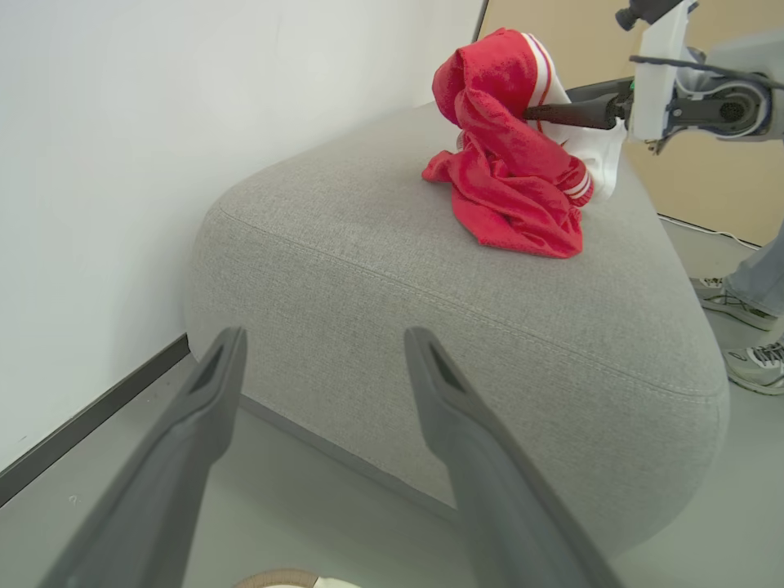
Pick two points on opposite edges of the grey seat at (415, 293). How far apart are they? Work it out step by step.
Actual size: about 49.5 cm
Endpoints: (201, 226), (730, 393)
Apparent size = sqrt((730 - 201)^2 + (393 - 226)^2) = 555 px
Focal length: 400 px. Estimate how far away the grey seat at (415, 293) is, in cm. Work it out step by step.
Distance = focal length * actual size / apparent size = 400 * 49.5 / 555 = 35.7 cm
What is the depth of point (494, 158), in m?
0.380
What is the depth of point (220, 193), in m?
0.582
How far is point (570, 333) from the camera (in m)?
0.309
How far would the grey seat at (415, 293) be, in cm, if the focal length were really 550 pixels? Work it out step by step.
Distance = focal length * actual size / apparent size = 550 * 49.5 / 555 = 49.1 cm
